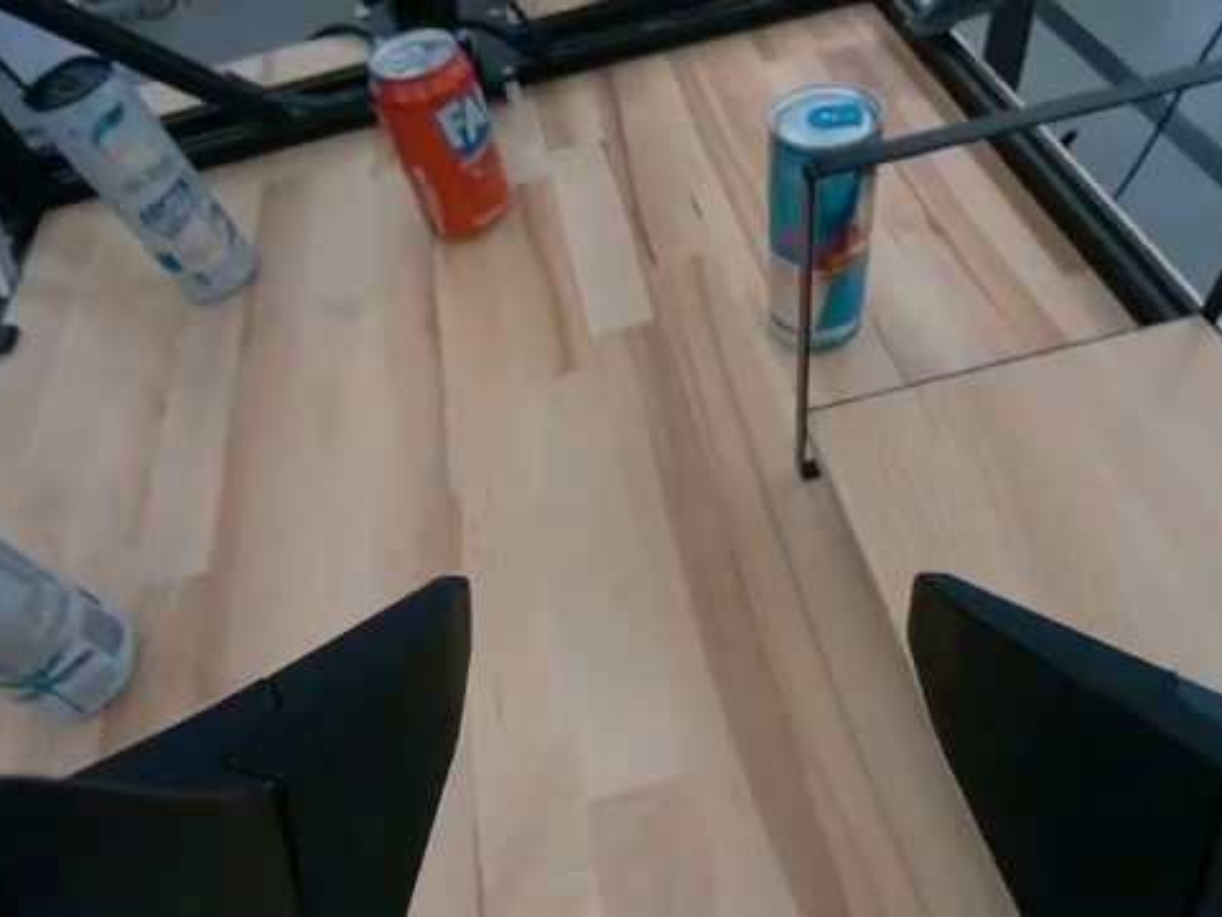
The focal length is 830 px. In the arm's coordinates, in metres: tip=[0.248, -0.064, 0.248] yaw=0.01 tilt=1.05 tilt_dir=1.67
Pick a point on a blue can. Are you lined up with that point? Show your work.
Blue can: at (823, 115)
Where the gripper would land if lowered straight down: below the picture
Offset right in the picture ≈ 0.067 m
Offset up in the picture ≈ 0.311 m
Picture right, in the arm's axes = (cos(yaw), sin(yaw)) = (cos(0.01), sin(0.01)) = (1.000, 0.010)
Picture up, in the arm's axes = (-sin(yaw), cos(yaw)) = (-0.010, 1.000)
Move = offset right · picture right + offset up · picture up = 0.067 · (1.000, 0.010) + 0.311 · (-0.010, 1.000) = (0.064, 0.312) m
Target = tip + move = (0.248, -0.064) + (0.064, 0.312) = (0.312, 0.248) m
Length of the move = √(0.064² + 0.312²) = 0.318 m
Lined up (within 0.02 m)? 0.318 ≥ 0.02, so no
